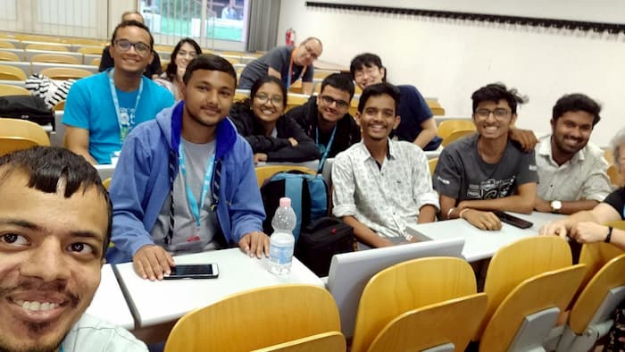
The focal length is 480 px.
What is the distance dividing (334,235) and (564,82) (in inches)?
162

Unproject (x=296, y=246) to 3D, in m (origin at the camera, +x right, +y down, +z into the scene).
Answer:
(-0.07, 0.30, 2.06)

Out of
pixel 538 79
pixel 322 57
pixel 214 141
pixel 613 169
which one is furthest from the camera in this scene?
pixel 322 57

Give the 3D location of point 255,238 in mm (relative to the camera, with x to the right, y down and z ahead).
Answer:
(-205, 227, 1731)

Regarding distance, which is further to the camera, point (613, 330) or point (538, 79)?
point (538, 79)

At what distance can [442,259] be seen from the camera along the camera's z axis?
155 centimetres

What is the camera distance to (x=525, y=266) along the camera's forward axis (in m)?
1.79

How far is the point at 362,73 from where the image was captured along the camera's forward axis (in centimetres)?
420

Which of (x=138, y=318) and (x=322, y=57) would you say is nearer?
(x=138, y=318)

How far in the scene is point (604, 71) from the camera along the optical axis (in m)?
4.64

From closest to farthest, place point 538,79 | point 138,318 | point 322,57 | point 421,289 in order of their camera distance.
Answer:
point 138,318 < point 421,289 < point 538,79 < point 322,57

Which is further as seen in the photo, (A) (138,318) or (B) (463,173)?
(B) (463,173)

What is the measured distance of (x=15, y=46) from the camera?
19.7ft

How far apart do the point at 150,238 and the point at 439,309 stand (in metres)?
0.98

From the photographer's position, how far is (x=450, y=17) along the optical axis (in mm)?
6359

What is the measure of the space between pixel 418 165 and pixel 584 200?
1037 millimetres

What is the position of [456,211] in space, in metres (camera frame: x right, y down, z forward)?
(0.73, 0.18, 2.41)

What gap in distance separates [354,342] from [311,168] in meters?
1.43

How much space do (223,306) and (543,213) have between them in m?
2.09

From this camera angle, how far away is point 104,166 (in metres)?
2.12

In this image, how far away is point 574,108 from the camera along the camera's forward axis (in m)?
2.55

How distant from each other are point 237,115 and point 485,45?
13.7 ft

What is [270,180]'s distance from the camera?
2182 mm
